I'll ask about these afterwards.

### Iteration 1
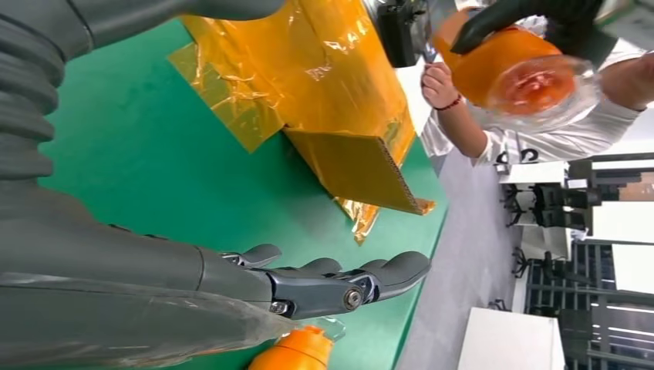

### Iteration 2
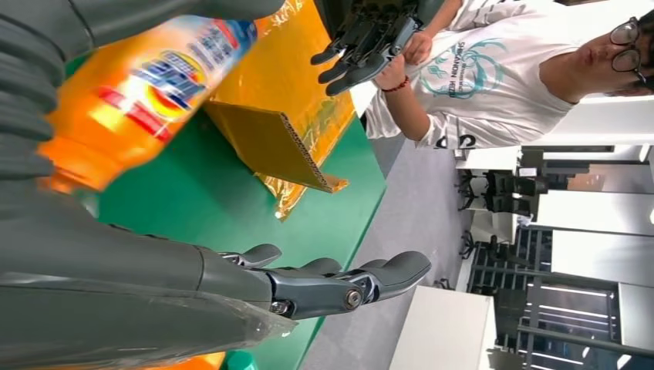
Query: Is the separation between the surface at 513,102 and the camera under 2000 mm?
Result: Yes.
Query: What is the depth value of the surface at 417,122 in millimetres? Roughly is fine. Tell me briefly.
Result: About 1002 mm from the camera.
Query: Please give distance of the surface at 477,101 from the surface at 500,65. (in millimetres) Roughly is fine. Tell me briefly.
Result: roughly 118 mm
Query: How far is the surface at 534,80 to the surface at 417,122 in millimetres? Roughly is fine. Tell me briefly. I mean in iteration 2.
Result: Looks like 344 mm.
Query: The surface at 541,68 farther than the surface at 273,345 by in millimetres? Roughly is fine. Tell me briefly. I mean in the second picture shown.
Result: by 433 mm
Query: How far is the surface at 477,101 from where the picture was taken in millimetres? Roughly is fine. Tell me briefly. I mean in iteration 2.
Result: I'd estimate 1032 mm.
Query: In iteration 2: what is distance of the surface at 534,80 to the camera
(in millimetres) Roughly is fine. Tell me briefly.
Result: It's roughly 943 mm from the lens.
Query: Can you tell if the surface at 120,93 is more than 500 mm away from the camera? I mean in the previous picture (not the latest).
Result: No.
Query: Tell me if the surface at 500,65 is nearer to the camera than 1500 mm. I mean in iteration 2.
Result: Yes.
